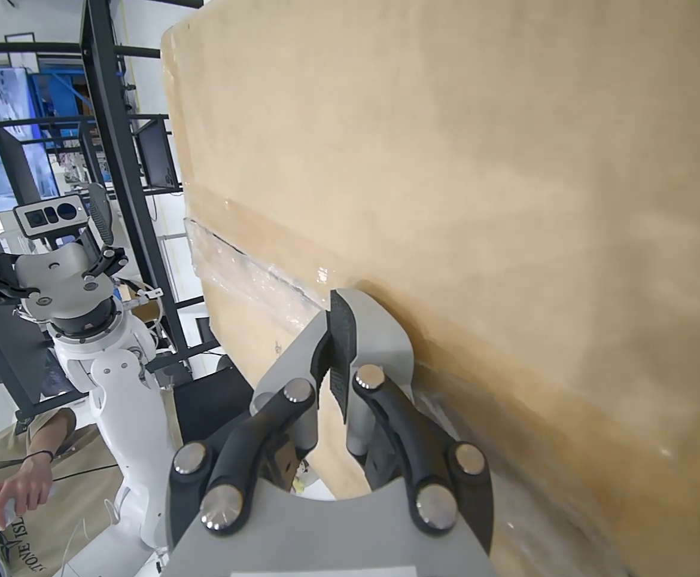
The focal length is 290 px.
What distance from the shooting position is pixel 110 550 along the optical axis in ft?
1.243

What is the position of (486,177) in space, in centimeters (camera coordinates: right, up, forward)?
(3.4, 2.7, 7.2)

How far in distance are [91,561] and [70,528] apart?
25.6 cm

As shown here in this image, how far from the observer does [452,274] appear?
0.088 metres

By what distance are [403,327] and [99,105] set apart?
0.974 m

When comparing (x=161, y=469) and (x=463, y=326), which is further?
(x=161, y=469)

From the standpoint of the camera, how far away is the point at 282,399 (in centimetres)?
8.1

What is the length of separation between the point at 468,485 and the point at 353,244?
0.085 m

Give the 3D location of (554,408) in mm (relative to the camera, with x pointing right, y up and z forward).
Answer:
(56, -33, 77)

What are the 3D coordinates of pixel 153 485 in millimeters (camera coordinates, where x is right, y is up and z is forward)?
(-288, -290, 397)

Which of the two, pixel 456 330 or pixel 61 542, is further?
pixel 61 542

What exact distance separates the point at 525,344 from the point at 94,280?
0.343 metres

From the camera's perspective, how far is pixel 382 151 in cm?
9.3

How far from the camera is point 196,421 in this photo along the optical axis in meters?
0.679

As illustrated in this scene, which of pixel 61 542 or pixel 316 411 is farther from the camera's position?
pixel 61 542

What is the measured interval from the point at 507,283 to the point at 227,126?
16.5 cm

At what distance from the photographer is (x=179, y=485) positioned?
0.194 feet

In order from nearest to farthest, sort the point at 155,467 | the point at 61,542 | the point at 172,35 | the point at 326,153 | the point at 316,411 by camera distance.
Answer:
1. the point at 316,411
2. the point at 326,153
3. the point at 172,35
4. the point at 155,467
5. the point at 61,542

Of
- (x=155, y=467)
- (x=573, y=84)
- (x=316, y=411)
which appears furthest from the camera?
(x=155, y=467)

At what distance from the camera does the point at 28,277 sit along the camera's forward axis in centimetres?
23.0

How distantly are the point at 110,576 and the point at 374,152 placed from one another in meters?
0.637

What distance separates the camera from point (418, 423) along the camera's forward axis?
0.072 meters

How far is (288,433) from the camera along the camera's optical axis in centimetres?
7.8
